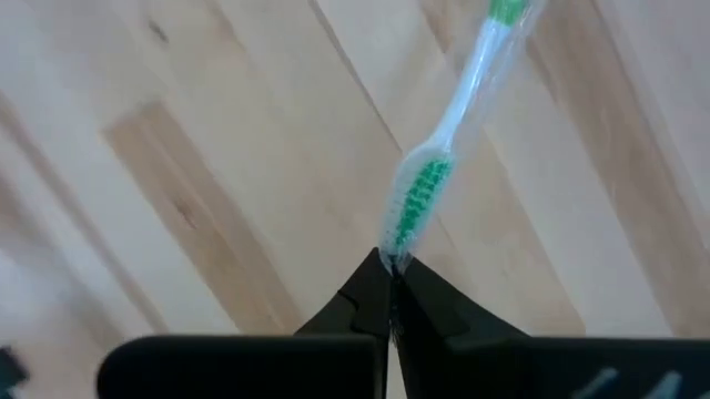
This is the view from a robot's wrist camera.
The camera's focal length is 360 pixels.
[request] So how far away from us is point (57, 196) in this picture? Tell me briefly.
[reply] Roughly 19.8 cm.
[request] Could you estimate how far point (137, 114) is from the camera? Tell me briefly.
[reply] Estimated at 19.0 cm.
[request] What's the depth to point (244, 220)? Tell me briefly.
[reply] 20.0 cm or so.
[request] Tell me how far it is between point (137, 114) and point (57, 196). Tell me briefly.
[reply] Straight line: 6.6 cm.
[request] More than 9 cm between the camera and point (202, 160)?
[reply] Yes
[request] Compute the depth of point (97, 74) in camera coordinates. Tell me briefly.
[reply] Estimated at 18.6 cm.
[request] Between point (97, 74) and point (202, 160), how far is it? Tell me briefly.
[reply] ~6.8 cm
